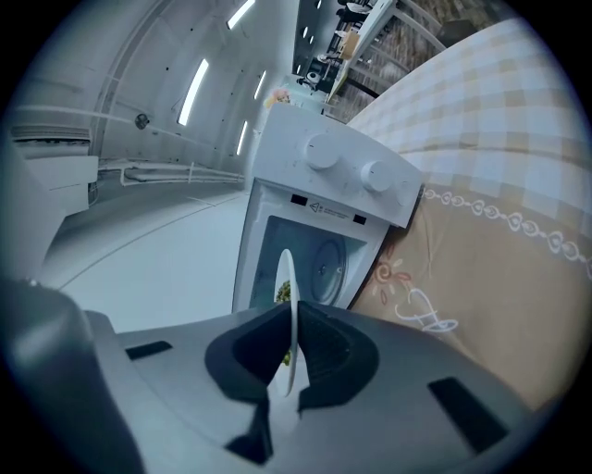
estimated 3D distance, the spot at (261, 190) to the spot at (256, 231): 6.1 centimeters
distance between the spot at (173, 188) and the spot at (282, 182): 343.5 centimeters
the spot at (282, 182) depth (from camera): 15.3 centimeters
